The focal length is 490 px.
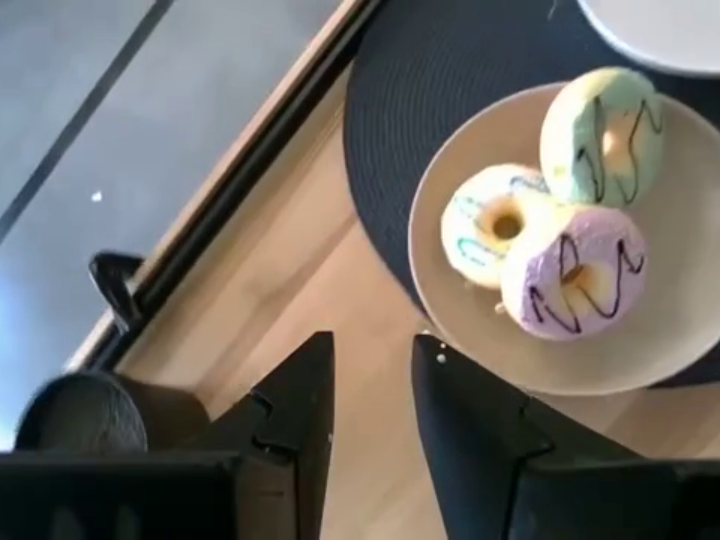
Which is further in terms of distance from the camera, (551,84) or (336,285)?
(336,285)

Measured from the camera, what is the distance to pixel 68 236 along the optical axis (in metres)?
1.587

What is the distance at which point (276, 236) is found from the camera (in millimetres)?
403

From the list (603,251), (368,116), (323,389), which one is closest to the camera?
(323,389)

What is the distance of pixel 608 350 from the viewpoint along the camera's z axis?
30.6 cm

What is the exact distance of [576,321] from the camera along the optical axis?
290mm

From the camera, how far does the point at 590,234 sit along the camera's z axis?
0.871 ft

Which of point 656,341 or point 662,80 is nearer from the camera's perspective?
point 656,341

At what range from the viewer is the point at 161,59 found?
1.584 m

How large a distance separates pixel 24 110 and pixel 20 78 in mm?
144

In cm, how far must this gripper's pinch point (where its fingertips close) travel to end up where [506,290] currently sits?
19.4

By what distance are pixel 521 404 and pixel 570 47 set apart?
35.5 centimetres

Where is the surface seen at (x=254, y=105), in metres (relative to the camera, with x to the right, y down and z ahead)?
(-0.317, -0.490, 1.439)

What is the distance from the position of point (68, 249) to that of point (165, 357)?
1.423 metres

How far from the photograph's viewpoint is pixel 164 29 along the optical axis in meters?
1.601

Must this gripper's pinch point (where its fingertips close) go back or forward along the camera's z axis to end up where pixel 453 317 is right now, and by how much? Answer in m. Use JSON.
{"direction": "forward", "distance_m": 0.217}

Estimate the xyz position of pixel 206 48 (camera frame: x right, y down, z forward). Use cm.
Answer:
(-49.4, -70.8, 153.2)

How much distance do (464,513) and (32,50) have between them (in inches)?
90.86

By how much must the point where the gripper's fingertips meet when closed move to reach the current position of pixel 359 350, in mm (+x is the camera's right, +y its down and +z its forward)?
(-6, 41, 257)

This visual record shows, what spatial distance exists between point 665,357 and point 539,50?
22.8 centimetres

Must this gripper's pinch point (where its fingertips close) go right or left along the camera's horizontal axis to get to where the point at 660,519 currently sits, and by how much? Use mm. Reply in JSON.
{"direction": "right", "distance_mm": 19}

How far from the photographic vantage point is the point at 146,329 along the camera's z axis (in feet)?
1.400

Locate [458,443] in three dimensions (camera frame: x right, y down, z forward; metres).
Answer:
(0.016, 0.028, 0.079)

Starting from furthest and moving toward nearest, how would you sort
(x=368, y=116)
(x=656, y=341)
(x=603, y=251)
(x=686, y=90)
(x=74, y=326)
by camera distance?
(x=74, y=326) > (x=368, y=116) > (x=686, y=90) > (x=656, y=341) > (x=603, y=251)

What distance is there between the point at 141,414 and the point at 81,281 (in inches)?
57.35

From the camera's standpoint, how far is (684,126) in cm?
29.7

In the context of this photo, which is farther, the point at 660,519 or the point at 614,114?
the point at 614,114
